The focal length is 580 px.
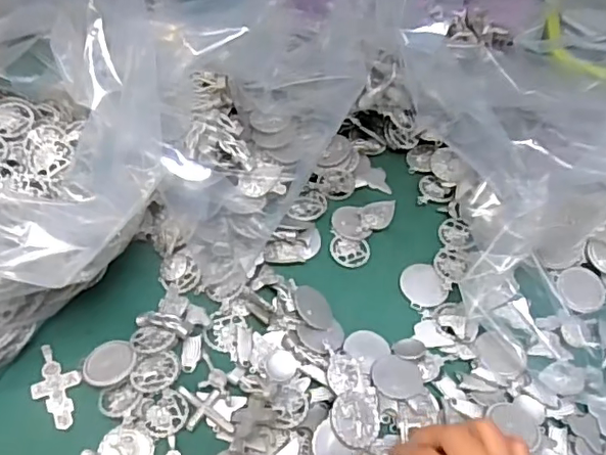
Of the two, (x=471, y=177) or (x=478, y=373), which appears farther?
(x=471, y=177)

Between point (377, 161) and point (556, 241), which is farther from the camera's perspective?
point (377, 161)

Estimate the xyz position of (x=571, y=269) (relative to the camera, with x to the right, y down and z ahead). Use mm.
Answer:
(230, 36, 509)

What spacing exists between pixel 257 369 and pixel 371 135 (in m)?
0.256

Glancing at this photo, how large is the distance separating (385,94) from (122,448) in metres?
0.369

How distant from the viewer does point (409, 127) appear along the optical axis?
558 millimetres

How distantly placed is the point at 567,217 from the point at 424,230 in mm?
119

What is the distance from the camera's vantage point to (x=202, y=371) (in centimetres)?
43.4

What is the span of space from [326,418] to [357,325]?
86 millimetres

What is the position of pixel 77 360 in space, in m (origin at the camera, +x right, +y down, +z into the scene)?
(-0.171, 0.101, 0.435)

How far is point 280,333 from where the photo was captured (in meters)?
0.452

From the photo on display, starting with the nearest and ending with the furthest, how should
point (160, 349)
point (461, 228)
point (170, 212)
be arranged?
point (160, 349)
point (170, 212)
point (461, 228)

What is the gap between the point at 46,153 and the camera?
43.6cm

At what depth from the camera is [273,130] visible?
0.528 m

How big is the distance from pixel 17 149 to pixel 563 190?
1.461 ft

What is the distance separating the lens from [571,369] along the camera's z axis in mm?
462

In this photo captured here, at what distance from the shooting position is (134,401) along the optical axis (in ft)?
1.342

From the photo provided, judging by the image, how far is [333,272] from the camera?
0.497 meters

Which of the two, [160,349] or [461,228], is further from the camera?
[461,228]

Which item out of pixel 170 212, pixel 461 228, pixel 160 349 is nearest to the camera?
pixel 160 349

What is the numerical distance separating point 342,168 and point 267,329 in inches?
6.61

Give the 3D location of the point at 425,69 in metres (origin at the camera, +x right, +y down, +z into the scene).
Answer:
(0.113, -0.146, 0.542)

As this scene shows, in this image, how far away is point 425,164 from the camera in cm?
57.2
